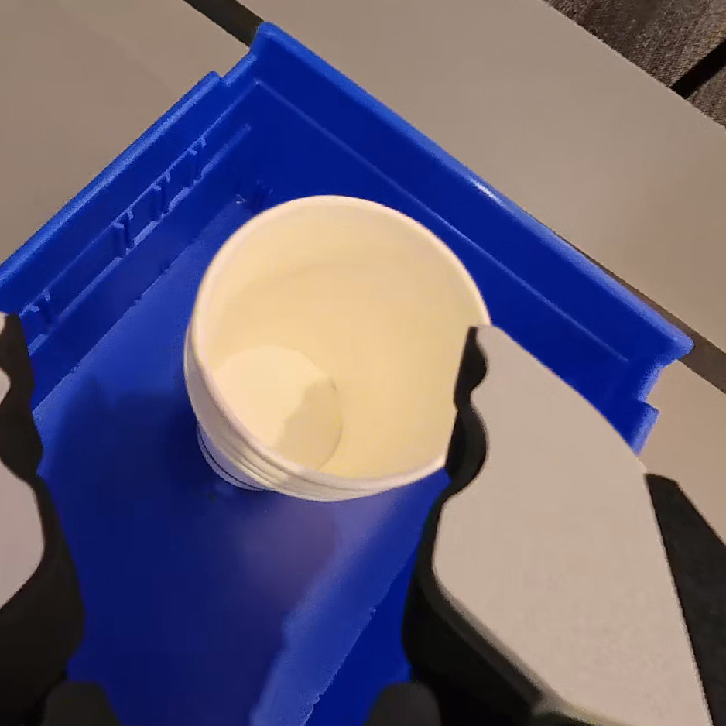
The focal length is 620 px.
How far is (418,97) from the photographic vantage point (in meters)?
0.40

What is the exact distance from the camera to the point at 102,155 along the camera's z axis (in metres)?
0.32

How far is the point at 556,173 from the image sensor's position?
1.371 ft

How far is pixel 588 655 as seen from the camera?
6.9 cm

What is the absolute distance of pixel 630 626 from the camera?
73 millimetres

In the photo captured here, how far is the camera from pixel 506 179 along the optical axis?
0.40m

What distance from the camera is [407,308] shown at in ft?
0.65

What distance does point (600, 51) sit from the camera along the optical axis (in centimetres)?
46.3
